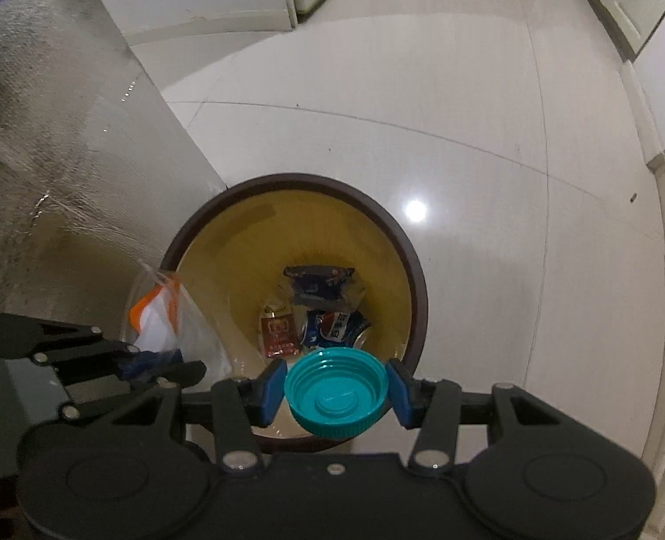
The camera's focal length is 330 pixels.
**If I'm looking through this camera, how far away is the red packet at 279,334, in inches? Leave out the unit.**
19.2

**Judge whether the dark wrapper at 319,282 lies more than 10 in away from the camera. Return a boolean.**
True

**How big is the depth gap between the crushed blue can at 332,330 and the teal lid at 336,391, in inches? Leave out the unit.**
13.6

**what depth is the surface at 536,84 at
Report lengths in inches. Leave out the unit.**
24.9

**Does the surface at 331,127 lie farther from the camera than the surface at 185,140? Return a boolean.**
True

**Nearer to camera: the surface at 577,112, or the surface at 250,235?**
surface at 250,235

